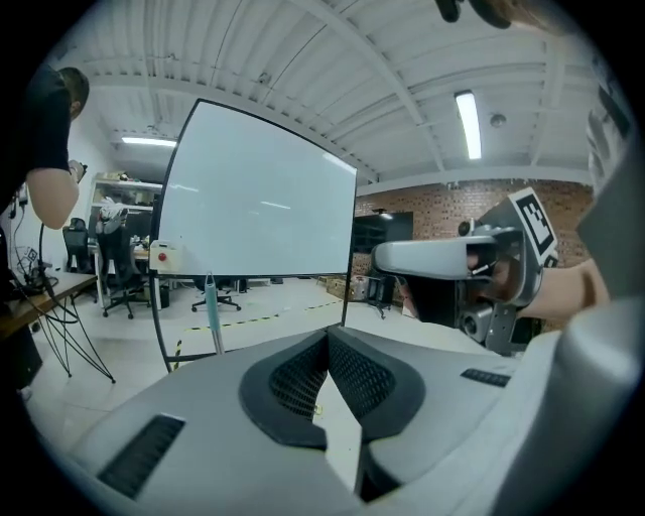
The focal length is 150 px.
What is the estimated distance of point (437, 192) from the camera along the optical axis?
2.266 metres

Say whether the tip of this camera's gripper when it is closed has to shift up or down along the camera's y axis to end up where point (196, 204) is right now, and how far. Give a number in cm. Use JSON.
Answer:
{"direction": "up", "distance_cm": 26.9}

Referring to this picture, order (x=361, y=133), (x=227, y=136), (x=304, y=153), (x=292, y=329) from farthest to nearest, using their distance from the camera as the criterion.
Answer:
(x=361, y=133) → (x=292, y=329) → (x=304, y=153) → (x=227, y=136)

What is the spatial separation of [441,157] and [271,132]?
2990mm

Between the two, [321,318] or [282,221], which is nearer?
[282,221]

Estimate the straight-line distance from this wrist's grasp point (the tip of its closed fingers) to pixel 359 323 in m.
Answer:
2.139

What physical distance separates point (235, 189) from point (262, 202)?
0.466ft

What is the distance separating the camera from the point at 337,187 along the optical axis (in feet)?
3.289

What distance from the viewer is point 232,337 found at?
50.92 inches

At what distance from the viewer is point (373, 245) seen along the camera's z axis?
2.505 metres

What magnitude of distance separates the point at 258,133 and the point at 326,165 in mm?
461

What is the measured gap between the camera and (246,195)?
642 mm

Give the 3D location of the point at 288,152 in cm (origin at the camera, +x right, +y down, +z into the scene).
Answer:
(-20.2, -57.6, 74.5)

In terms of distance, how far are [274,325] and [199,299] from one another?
4.504ft

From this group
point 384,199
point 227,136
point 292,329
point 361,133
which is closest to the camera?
point 227,136

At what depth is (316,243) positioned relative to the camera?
94.5 centimetres

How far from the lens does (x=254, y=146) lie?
623 mm

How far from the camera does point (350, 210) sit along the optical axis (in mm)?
1110

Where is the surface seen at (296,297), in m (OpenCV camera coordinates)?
(-0.535, 0.812, 2.810)

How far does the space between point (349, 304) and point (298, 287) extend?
1.341 metres

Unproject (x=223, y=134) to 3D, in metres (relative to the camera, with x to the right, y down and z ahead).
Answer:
(-0.474, -0.564, 0.516)

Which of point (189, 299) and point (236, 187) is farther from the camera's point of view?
point (189, 299)

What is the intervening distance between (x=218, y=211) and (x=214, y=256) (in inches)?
7.90

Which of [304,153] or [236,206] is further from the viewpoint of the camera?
[304,153]

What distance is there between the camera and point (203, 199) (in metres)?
0.524

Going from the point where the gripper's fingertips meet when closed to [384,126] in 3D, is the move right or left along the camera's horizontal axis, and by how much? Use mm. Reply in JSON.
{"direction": "right", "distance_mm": 845}

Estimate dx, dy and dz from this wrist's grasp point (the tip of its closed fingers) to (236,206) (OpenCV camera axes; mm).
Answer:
(-413, -279, 511)
